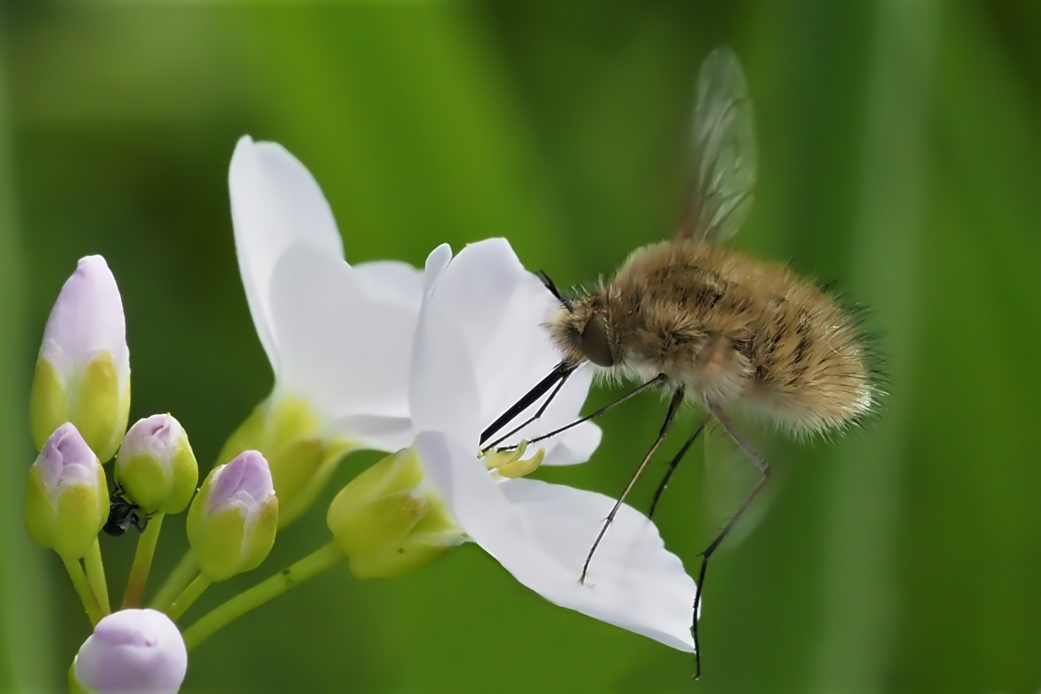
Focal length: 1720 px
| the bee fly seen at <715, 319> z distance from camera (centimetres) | 5.3 |
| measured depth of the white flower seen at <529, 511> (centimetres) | 5.1 |
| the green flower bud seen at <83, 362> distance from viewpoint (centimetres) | 5.0 |
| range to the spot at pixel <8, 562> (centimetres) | 6.9 |
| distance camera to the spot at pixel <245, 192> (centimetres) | 5.4 |
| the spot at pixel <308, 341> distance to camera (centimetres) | 5.4 |
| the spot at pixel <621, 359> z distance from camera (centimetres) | 5.3 |
